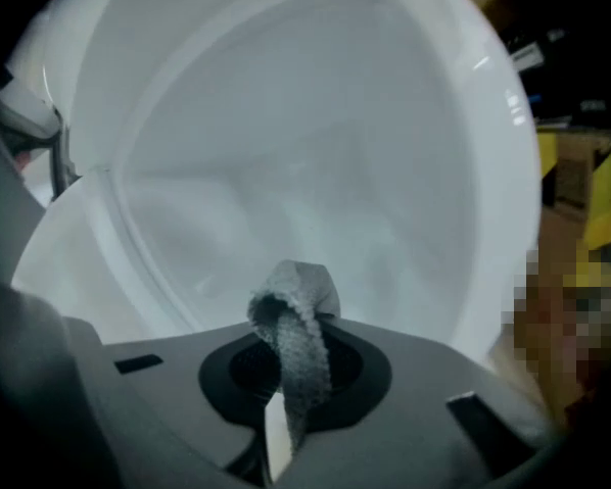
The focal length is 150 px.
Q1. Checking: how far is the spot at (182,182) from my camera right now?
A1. 19.4cm

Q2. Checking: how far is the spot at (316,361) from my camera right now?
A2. 6.8cm

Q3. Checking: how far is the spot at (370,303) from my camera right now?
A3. 22.0cm

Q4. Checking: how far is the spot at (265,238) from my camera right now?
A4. 21.7cm

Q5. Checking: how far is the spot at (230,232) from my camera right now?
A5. 21.5cm

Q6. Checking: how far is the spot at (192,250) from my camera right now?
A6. 22.2cm

